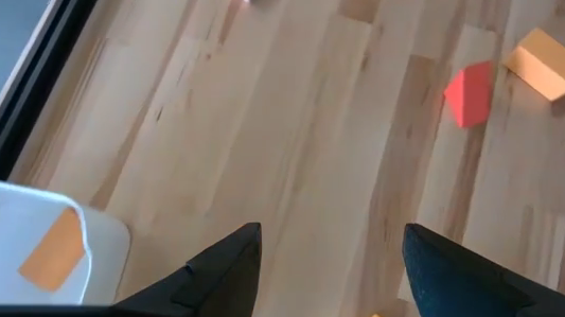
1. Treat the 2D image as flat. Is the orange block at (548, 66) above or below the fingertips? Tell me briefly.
The orange block at (548, 66) appears above the fingertips in the 2D image.
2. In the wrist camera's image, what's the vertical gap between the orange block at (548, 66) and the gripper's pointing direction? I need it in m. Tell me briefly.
Around 0.048 m up, I think.
